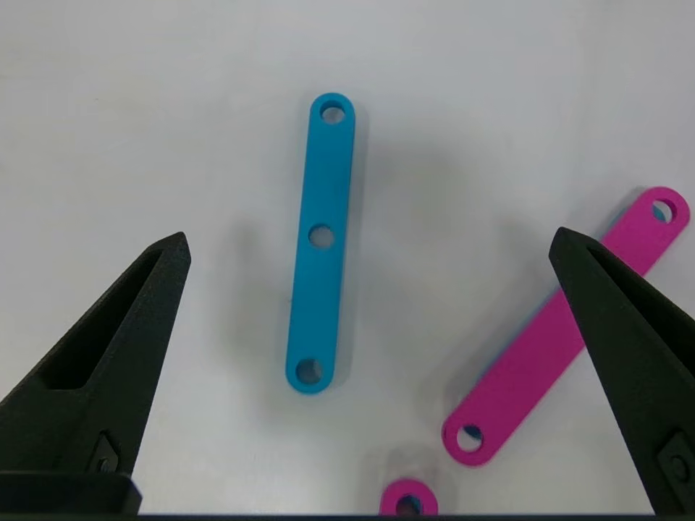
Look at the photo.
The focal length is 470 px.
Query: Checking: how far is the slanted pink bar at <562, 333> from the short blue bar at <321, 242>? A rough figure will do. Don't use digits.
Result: ninety-four millimetres
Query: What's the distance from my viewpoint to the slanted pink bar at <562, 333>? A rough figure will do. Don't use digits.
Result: one hundred seventy millimetres
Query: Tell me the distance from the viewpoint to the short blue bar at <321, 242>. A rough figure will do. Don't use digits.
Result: one hundred eighty-four millimetres
